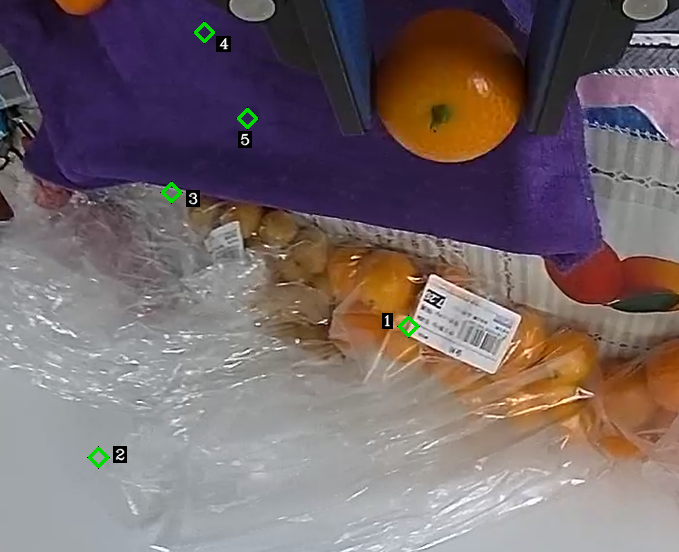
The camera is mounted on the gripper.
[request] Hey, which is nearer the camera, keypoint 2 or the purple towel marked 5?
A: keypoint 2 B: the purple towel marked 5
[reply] B
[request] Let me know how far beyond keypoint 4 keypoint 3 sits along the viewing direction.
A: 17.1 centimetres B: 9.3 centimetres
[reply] B
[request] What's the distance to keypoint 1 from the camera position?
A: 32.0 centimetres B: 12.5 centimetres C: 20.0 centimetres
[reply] A
